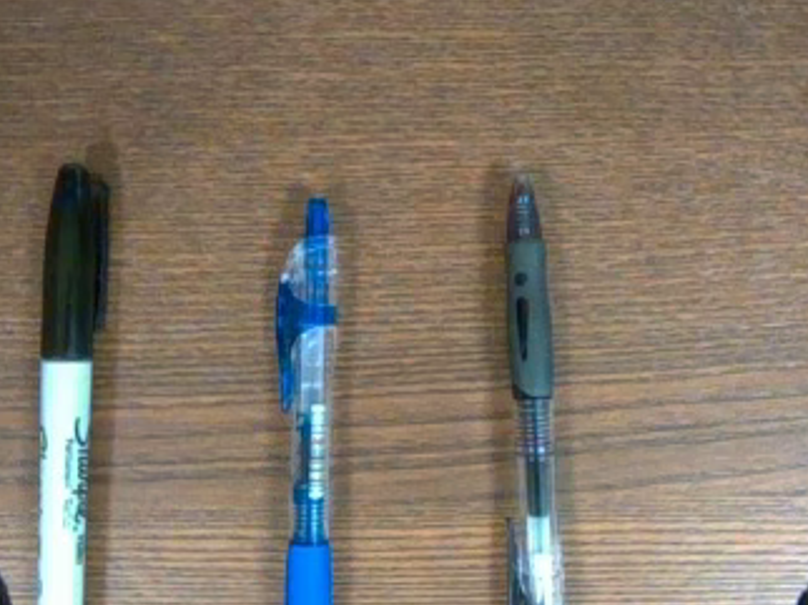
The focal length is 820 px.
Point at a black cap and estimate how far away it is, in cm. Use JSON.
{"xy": [76, 227], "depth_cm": 20.7}
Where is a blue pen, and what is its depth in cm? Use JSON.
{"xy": [304, 299], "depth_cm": 20.9}
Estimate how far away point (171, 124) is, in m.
0.218
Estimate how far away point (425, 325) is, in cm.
21.7
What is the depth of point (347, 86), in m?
0.218
